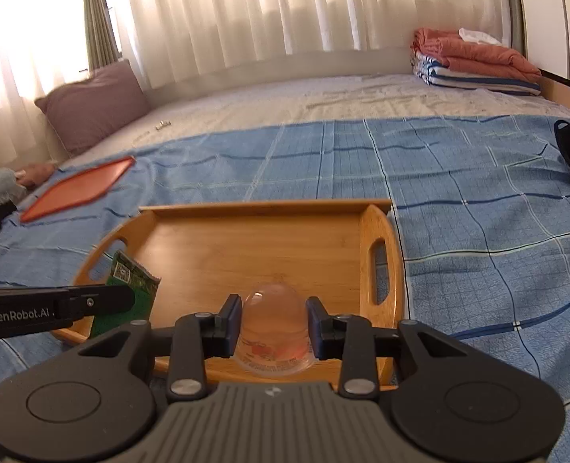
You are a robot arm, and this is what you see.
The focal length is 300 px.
From where this photo was taken, how far away is the purple pillow @ [93, 103]? In cm, please. Just the number. -> 116.6
From where this photo was taken, how far away is pixel [363, 143]? In cm, please. Just the number. -> 56.9
From where this photo was taken, how far away is pixel [473, 106]? In cm, please. Just the number. -> 74.6
From where this photo was taken, how far away is pixel [367, 173]? In cm, please. Just the number. -> 46.9
From where this photo was taken, how far away is pixel [171, 238]? In cm, please. Just the number. -> 39.1
From where this photo was taken, how far away is pixel [425, 160]? In cm, please. Just the number. -> 46.9
In this picture, how far from the camera is pixel [201, 74]? In cm, please. Just the number. -> 145.1
